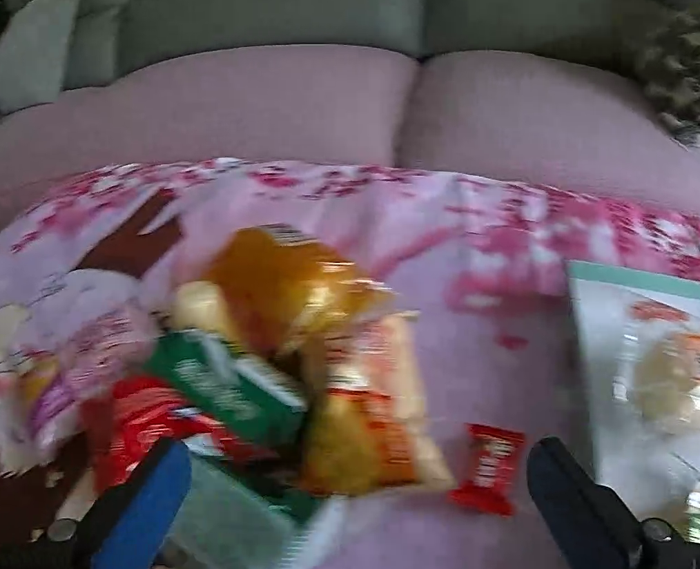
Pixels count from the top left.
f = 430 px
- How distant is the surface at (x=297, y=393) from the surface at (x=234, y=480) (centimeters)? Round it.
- About 5 cm apart.
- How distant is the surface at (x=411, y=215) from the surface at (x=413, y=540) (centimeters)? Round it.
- About 22 cm apart.
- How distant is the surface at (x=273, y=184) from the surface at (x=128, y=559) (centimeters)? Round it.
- About 32 cm apart.
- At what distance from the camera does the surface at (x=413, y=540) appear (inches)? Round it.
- Around 6 in.
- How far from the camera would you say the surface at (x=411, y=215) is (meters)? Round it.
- Roughly 0.31 m.
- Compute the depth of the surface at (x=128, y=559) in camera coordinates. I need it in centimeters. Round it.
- 7 cm from the camera.
